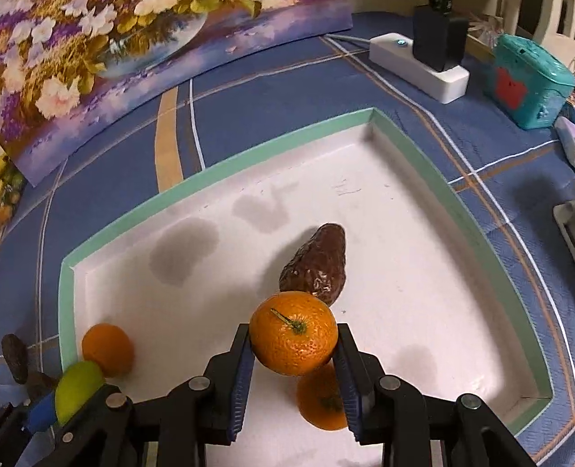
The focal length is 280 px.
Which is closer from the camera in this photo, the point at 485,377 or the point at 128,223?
the point at 485,377

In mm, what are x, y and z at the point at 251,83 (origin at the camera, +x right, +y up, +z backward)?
(-41, 173, -283)

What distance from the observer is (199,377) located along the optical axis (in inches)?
2.98

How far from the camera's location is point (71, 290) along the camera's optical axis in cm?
18.2

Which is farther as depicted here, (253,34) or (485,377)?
(253,34)

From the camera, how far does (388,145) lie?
0.191 m

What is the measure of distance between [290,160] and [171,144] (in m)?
0.132

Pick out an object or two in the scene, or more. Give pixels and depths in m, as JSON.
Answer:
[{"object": "stem-up orange", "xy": [294, 332], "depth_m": 0.096}, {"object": "brown avocado", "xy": [316, 267], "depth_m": 0.138}]

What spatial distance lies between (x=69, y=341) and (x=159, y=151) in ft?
0.641

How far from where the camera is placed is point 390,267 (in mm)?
159

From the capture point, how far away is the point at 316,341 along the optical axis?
0.096 m

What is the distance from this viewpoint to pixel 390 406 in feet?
0.210

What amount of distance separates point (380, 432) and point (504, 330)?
0.120m

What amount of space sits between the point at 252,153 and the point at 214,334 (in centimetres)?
12.5

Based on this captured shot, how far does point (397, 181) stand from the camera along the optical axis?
18.7 centimetres

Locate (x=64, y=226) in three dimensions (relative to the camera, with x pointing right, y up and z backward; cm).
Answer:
(-26.0, 1.6, -24.7)

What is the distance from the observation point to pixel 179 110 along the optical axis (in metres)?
0.285

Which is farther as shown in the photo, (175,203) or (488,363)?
(175,203)
